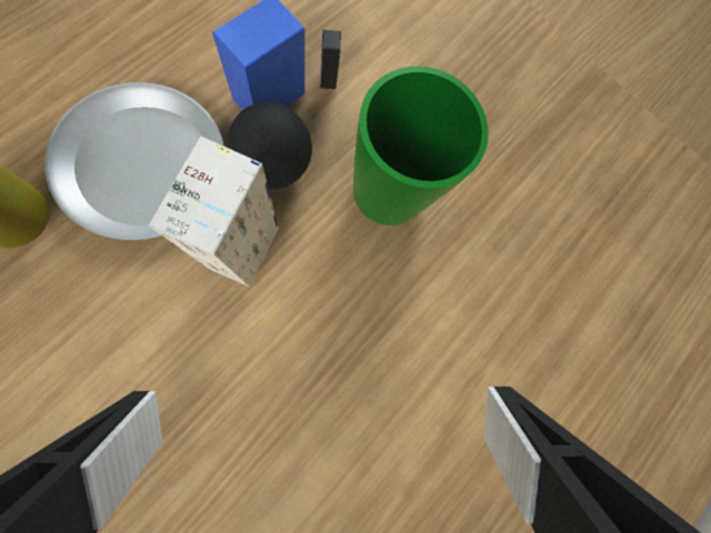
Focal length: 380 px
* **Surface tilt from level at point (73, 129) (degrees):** 38
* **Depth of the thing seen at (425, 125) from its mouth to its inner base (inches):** 4
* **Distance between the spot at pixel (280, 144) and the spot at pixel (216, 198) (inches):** 4
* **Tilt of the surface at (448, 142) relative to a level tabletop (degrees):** 85
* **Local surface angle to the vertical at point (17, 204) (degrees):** 2
